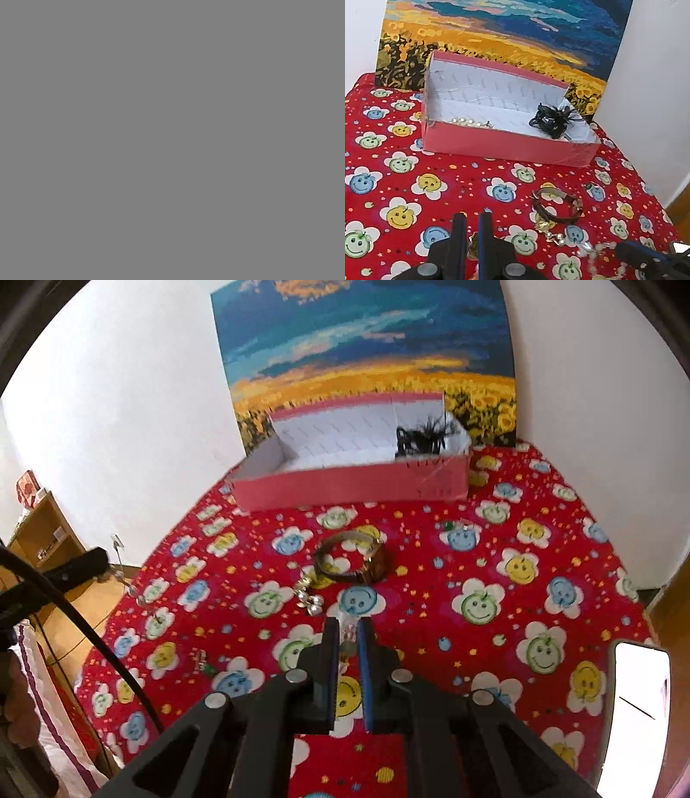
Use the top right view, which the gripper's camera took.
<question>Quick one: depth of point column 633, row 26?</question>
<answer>It's about 53.5 cm away.</answer>
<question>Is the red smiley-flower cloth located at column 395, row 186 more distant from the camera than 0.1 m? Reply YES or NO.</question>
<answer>YES</answer>
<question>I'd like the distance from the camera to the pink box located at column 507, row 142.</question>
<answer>About 32.3 cm.</answer>
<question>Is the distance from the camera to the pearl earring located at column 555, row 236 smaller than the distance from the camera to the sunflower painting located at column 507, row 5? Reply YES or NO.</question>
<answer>YES</answer>
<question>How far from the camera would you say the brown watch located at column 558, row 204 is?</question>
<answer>Somewhere near 31.3 cm.</answer>
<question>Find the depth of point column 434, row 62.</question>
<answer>The camera is 38.4 cm from point column 434, row 62.</answer>
